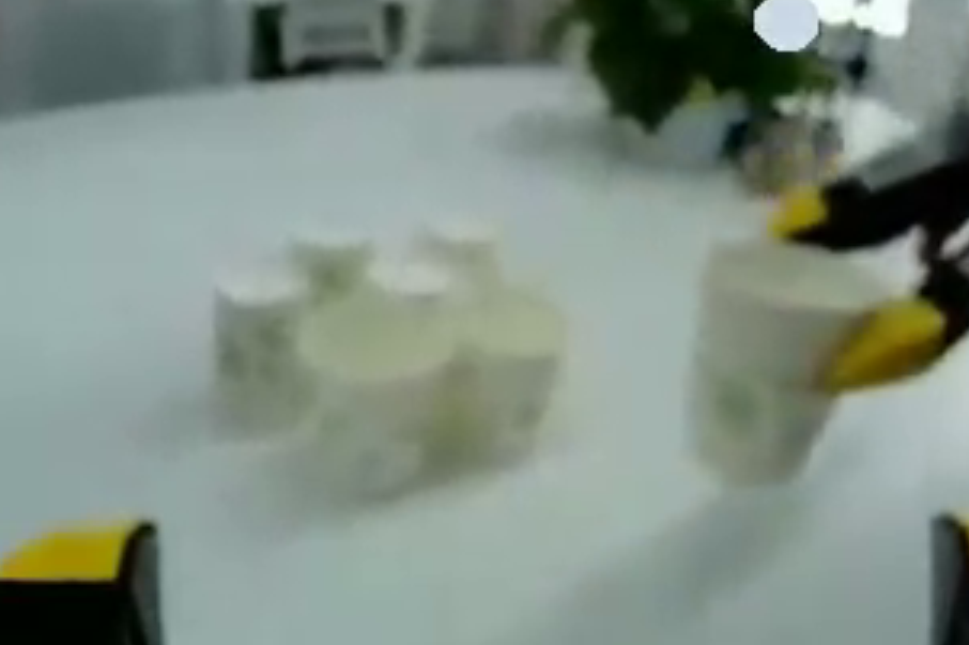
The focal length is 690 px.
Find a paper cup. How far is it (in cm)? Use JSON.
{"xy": [498, 386], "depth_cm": 33.7}
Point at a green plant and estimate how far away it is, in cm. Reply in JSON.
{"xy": [668, 24], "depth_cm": 79.1}
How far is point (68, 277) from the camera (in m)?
0.468
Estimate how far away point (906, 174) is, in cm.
27.2
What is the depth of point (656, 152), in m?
0.939
